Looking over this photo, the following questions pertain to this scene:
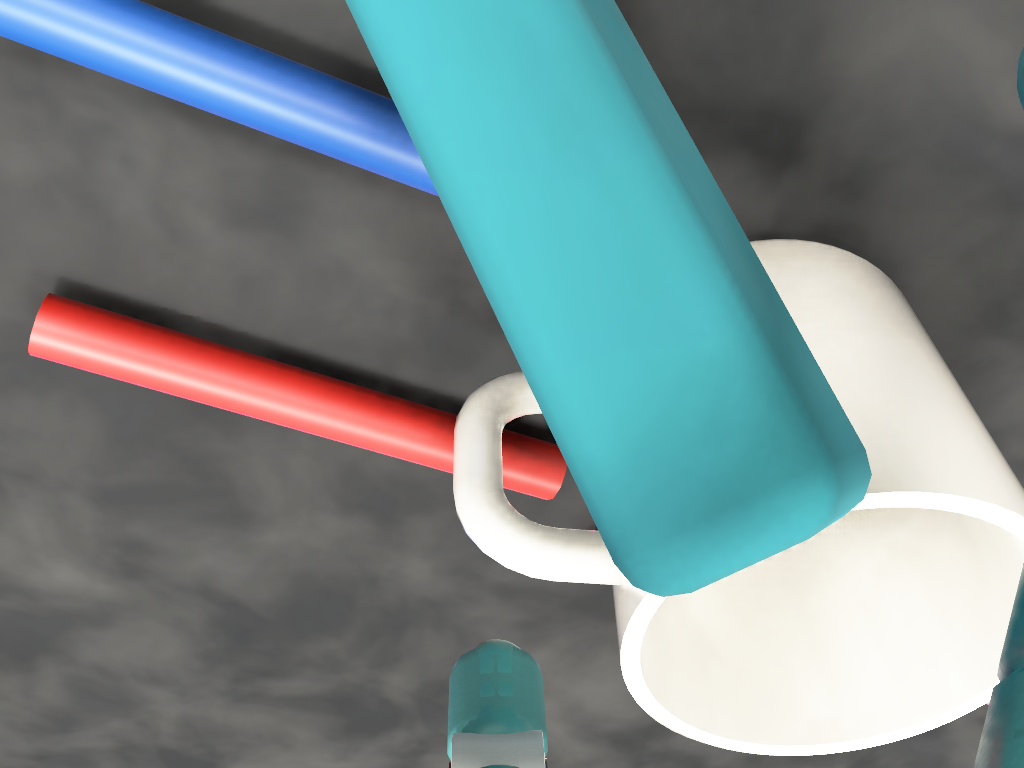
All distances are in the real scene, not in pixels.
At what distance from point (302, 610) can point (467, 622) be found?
5.6cm

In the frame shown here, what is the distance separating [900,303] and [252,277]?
15.6 centimetres

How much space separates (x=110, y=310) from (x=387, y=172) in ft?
0.290

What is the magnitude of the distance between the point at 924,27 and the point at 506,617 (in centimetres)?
22.2

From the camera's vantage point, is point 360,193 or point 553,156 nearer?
point 553,156

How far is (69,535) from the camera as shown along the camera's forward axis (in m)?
0.302

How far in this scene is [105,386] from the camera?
263 mm

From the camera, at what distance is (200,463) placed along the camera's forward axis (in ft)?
0.930

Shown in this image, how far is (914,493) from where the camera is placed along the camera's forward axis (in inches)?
6.69

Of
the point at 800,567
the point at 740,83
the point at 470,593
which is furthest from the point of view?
the point at 470,593

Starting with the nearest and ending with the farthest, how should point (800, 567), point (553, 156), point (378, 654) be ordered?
1. point (553, 156)
2. point (800, 567)
3. point (378, 654)

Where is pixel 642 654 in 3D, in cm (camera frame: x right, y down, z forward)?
(2.8, 5.9, 21.3)

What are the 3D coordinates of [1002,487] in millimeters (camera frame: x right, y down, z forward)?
(90, 19, 180)

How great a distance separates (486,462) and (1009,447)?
0.567ft

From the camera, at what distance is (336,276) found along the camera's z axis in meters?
0.242

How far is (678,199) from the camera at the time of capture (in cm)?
13.4

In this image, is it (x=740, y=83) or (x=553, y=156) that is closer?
(x=553, y=156)

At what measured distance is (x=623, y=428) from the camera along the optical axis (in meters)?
0.133

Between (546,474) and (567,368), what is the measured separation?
0.448 ft

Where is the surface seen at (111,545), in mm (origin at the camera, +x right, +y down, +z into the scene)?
(-125, 51, 306)

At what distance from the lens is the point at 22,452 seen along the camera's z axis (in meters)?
0.278

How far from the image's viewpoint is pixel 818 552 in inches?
10.34

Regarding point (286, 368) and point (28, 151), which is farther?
point (286, 368)
